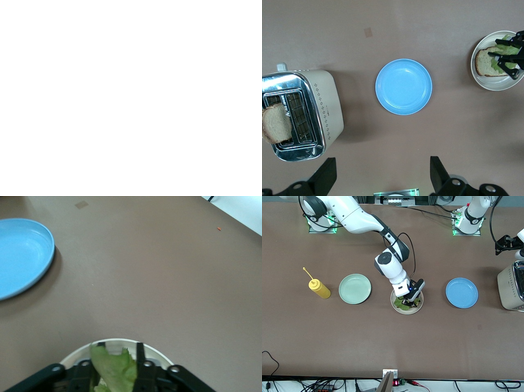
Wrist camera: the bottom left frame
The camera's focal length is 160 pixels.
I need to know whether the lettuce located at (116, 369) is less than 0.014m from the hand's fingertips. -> nope
